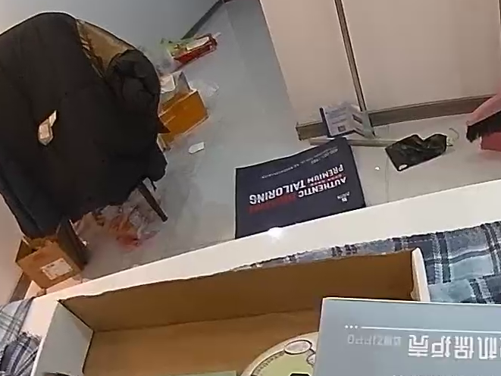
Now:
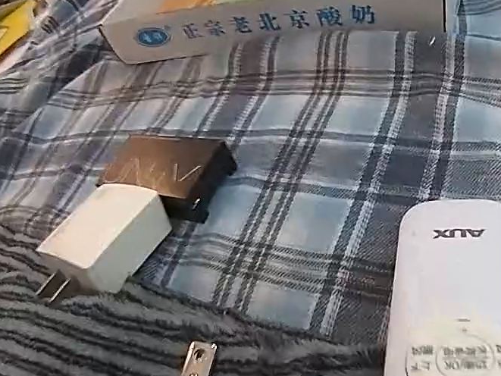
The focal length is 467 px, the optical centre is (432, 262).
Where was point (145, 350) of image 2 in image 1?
out of view
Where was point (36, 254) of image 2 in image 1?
out of view
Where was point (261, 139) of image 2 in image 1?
out of view
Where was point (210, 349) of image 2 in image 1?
out of view
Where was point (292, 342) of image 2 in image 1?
out of view
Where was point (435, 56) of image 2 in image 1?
out of view
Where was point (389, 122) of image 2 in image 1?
out of view
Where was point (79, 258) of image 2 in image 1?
out of view
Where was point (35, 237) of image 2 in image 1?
out of view
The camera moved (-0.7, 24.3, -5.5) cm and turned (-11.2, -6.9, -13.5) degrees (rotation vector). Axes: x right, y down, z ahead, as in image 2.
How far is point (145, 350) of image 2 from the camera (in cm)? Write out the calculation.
Match in image 1: out of view, so can't triangulate
Depth by eye ≈ 13.0 cm
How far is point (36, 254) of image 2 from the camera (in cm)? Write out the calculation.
Match in image 1: out of view, so can't triangulate
Depth by eye ≈ 16.9 cm
